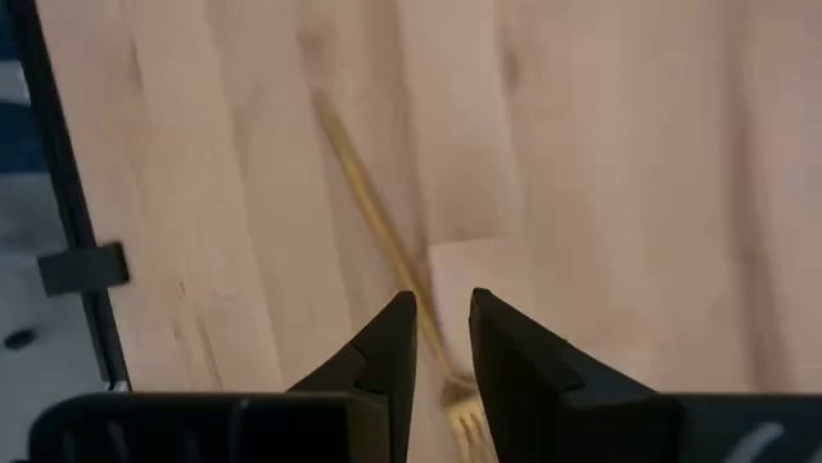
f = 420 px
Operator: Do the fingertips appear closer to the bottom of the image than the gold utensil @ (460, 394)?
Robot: No.
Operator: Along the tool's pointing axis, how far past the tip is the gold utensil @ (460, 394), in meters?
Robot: 0.068 meters in the pointing direction.
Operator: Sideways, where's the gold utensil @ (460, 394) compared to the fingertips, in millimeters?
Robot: About 15 millimeters to the right, I think.
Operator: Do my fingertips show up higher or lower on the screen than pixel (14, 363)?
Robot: The fingertips are higher in the picture.
